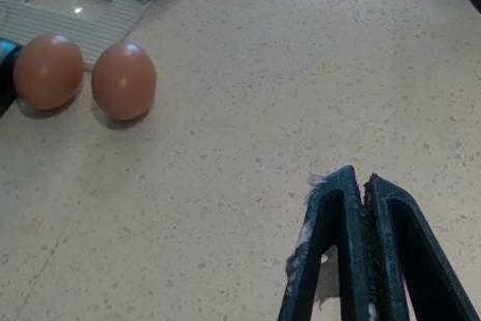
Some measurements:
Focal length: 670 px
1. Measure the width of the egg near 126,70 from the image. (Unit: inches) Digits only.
1.7
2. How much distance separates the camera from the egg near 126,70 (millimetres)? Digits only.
455
